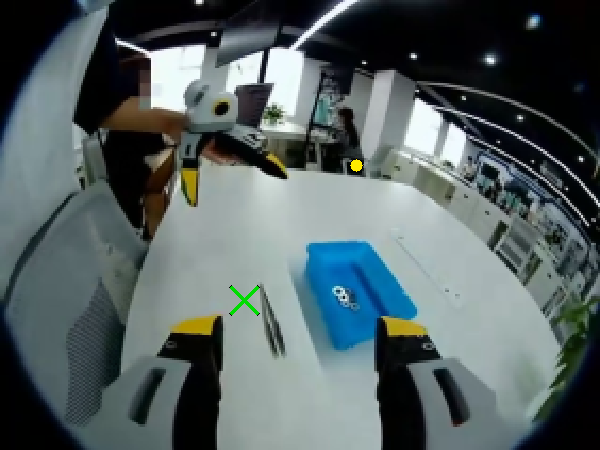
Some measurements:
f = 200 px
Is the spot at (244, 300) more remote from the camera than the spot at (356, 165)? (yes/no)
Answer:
No
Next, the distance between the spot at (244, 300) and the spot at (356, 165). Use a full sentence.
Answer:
The 3D distance between the spot at (244, 300) and the spot at (356, 165) comes to 2.12 metres.
